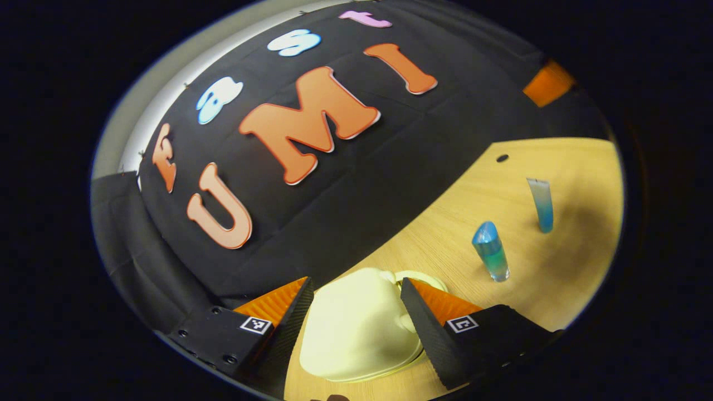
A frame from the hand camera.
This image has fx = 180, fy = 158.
Tell me if pixel (346, 157) is beyond 950 millimeters from the camera. No
How far does pixel (477, 102) lie from the point of view of this shot (mm)? Approximately 461 millimeters
Please tell me the depth of pixel (220, 138) as seen from the camera. (in mm) Approximately 457 millimeters
